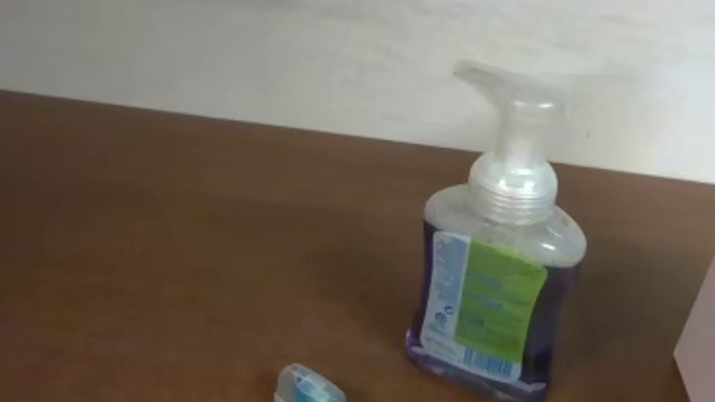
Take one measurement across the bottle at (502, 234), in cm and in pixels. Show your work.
Physical span ≈ 8.0 cm
Opposite edges: (425, 217), (584, 252)
Span in the image = √((584 - 425)² + (252 - 217)²) = 163 px
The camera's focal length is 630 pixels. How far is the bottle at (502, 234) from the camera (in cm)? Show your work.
Depth = focal length · physical span / span in the image = 630 · 8.0 / 163 = 30.9 cm
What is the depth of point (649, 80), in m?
0.60
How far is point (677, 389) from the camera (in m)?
0.36
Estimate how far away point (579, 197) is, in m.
0.57
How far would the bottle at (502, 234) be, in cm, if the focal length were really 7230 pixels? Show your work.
Depth = focal length · physical span / span in the image = 7230 · 8.0 / 163 = 354.8 cm
